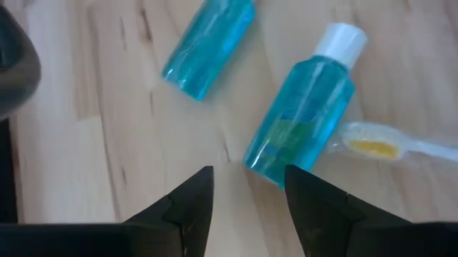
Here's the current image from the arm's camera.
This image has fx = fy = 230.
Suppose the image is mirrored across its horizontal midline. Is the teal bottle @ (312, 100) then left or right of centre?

right

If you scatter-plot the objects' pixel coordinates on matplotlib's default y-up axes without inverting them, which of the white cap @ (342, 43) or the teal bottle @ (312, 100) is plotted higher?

the teal bottle

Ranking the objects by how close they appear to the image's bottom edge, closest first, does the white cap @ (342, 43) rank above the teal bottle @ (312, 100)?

no

